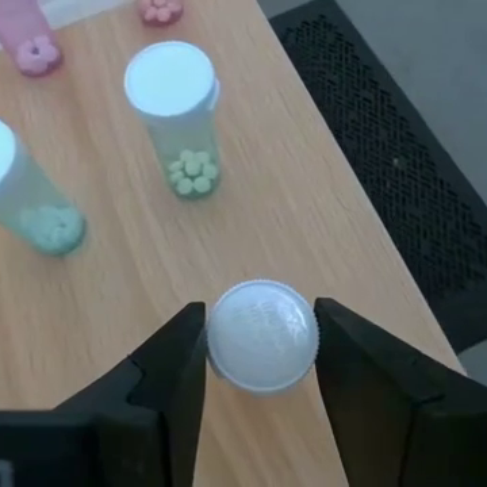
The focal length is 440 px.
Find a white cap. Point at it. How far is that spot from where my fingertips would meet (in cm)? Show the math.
Where the fingertips would meet: at (258, 320), depth ≈ 10.9 cm
White cap: at (261, 329), depth ≈ 10.0 cm
Forward = object depth - fingertip depth = 10.0 - 10.9 = -0.9 cm
Right of the fingertips ≈ 0.0 cm
Down from the fingertips ≈ 0.1 cm
Distance = √(forward² + right² + down²) = √((-0.9)² + 0.0² + 0.1²) = 0.9 cm
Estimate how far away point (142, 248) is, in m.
0.177
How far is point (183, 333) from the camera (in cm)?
8.6
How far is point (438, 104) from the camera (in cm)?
128.9
